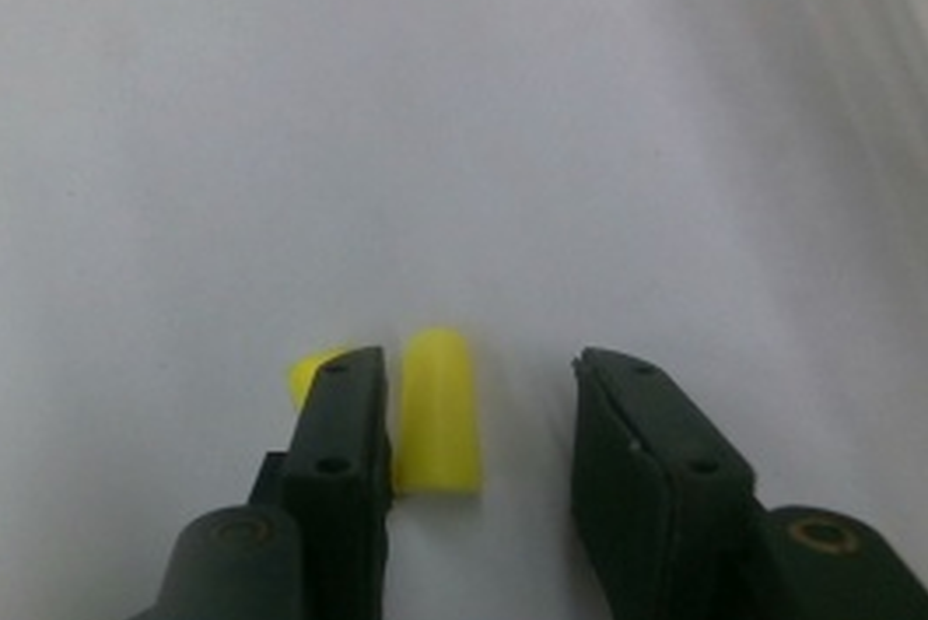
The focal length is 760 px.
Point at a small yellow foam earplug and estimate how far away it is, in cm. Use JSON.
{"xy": [435, 411], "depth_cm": 11.8}
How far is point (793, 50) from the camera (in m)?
0.122
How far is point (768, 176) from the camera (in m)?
0.119
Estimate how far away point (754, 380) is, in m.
0.116
